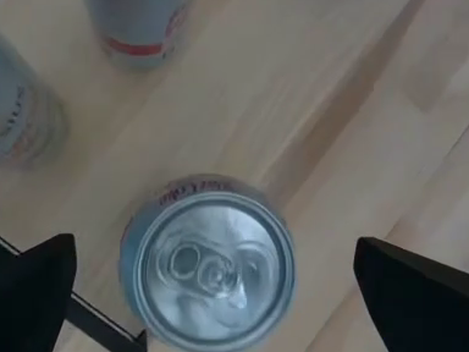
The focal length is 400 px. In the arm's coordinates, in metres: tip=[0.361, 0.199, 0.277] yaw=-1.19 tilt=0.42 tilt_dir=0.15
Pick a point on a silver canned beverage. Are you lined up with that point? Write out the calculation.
Silver canned beverage: at (205, 245)
Going straight down, the gripper lands at: (216, 252)
Gap right in the picture ≈ -0.003 m
Gap up in the picture ≈ 0.002 m
Picture right, in the arm's axes = (cos(yaw), sin(yaw)) = (cos(-1.19), sin(-1.19)) = (0.372, -0.928)
Picture up, in the arm's axes = (-sin(yaw), cos(yaw)) = (0.928, 0.372)
Move = gap right * picture right + gap up * picture up = -0.003 * (0.372, -0.928) + 0.002 * (0.928, 0.372) = (0.001, 0.004) m
Target = tip + move = (0.361, 0.199) + (0.001, 0.004) = (0.362, 0.203) m
Distance to move = sqrt(0.001^2 + 0.004^2) = 0.004 m
Lined up (within 0.02 m)? 0.004 < 0.02, so yes
